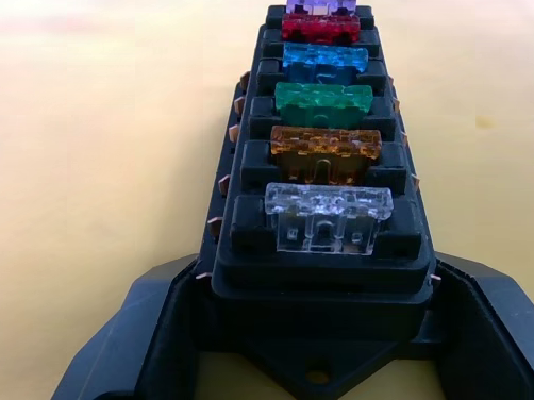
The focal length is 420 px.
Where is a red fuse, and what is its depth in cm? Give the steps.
Location: (338, 31)
Endpoints: (282, 28), (358, 30)
Size in pixels = √((358 − 282)² + (30 − 28)²) = 76 px
Real size ≈ 2.4 cm
Depth = focal length × real size / size in pixels = 420 × 2.4 / 76 = 13.3 cm
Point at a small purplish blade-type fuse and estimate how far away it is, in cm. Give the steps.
Location: (312, 217)
Endpoints: (267, 216), (383, 222)
Size in pixels = √((383 − 267)² + (222 − 216)²) = 116 px
Real size ≈ 2.1 cm
Depth = focal length × real size / size in pixels = 420 × 2.1 / 116 = 7.6 cm
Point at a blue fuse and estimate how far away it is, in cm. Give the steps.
Location: (307, 63)
Endpoints: (283, 62), (366, 67)
Size in pixels = √((366 − 283)² + (67 − 62)²) = 83 px
Real size ≈ 2.3 cm
Depth = focal length × real size / size in pixels = 420 × 2.3 / 83 = 11.6 cm
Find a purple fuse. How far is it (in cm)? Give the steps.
Location: (303, 2)
Endpoints: (287, 1), (355, 5)
Size in pixels = √((355 − 287)² + (5 − 1)²) = 68 px
Real size ≈ 2.3 cm
Depth = focal length × real size / size in pixels = 420 × 2.3 / 68 = 14.2 cm
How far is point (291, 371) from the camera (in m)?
0.079
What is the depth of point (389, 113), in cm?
10.6
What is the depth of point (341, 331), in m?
0.081
